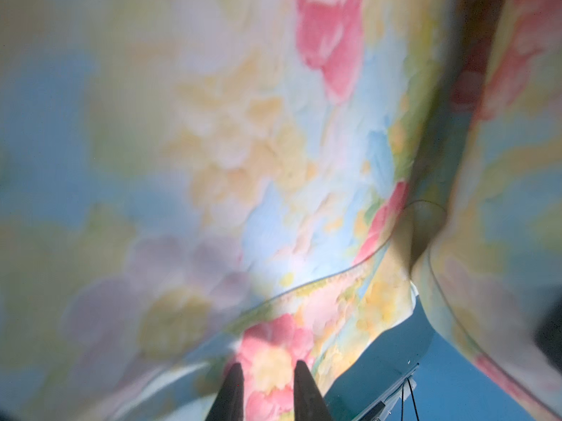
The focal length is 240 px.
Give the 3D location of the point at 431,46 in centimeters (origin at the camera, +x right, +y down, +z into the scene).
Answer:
(5.1, -5.2, 8.9)

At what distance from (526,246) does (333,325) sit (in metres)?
0.079

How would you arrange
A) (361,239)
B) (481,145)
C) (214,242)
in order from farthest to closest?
(361,239) → (481,145) → (214,242)

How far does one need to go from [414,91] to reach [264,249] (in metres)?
0.077

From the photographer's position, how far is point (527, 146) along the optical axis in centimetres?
7.6

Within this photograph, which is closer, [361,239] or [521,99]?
[521,99]

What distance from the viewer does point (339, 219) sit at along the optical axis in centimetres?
9.1

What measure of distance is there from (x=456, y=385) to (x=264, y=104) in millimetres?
760

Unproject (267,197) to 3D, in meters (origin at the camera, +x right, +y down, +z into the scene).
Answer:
(-0.004, -0.003, 0.070)

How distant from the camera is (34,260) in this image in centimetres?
4.5

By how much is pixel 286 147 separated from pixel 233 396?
71 mm

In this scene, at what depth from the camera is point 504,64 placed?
3.09 inches

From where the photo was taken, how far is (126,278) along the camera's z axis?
58 millimetres

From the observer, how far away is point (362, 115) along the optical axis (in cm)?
8.2

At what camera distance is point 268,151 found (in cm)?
6.5

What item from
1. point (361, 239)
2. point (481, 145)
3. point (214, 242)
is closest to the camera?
point (214, 242)

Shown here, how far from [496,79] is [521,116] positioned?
13mm

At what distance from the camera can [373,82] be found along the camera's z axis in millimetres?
80

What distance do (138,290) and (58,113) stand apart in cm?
4.0

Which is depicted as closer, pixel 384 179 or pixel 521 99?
pixel 521 99

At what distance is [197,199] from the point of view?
0.059 meters

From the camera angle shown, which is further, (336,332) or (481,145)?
(336,332)

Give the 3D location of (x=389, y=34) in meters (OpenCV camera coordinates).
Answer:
(0.032, -0.048, 0.076)
